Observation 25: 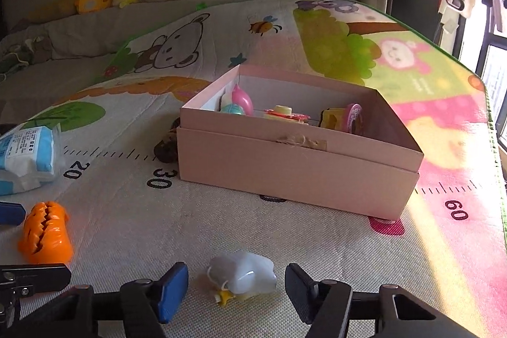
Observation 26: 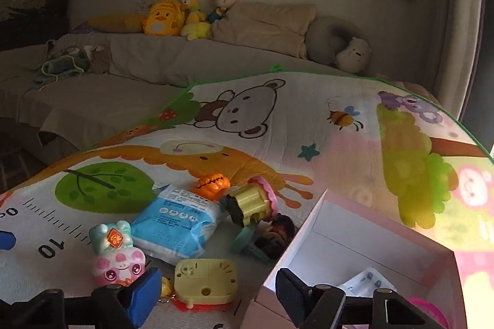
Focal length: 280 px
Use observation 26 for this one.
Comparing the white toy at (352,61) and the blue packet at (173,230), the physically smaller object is the blue packet.
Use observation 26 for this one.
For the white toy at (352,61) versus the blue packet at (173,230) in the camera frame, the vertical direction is up.
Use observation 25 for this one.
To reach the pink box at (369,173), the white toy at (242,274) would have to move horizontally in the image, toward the right.
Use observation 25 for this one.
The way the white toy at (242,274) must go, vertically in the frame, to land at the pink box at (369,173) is up.
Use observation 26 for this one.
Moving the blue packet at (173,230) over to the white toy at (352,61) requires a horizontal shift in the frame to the right.
